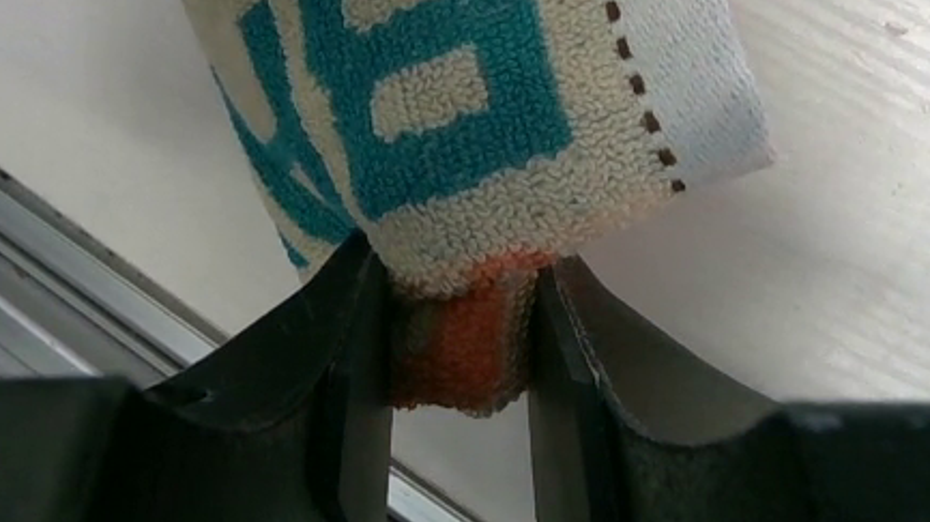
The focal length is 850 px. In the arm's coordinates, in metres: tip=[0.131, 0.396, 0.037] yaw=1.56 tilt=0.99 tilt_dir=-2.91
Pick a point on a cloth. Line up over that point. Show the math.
Cloth: pixel (480, 74)
Going straight down, the gripper lands at: (507, 236)
Gap right in the image ≈ 0.017 m (measured parallel to the ground, though from here the point appears left of the landing spot)
Gap up in the image ≈ 0.023 m
Image right, in the arm's axes = (cos(yaw), sin(yaw)) = (cos(1.56), sin(1.56)) = (0.011, 1.000)
Image up, in the arm's axes = (-sin(yaw), cos(yaw)) = (-1.000, 0.011)
Move = gap right × image right + gap up × image up = 0.017 × (0.011, 1.000) + 0.023 × (-1.000, 0.011) = (-0.023, 0.017) m
New position = tip + move = (0.131, 0.396) + (-0.023, 0.017) = (0.108, 0.413) m
Length of the move = √((-0.023)² + 0.017²) = 0.029 m
Lined up to begin with (within 0.02 m)? 0.029 ≥ 0.02, so no
